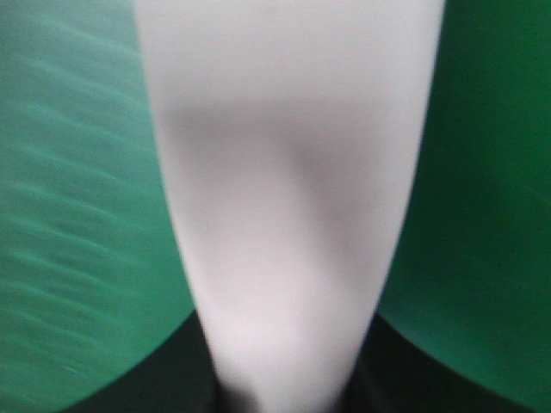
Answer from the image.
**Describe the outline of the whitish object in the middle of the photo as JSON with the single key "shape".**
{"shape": "long and tapered, narrowing towards the bottom"}

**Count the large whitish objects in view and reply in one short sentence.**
There is one large whitish object in view.

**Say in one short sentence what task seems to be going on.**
A gripper seems to be holding or reaching for a pale object over a green surface, though the exact task isn't clear.

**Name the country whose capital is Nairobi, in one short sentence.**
Nairobi is the capital of Kenya.

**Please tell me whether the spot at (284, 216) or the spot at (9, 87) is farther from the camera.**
spot at (9, 87)

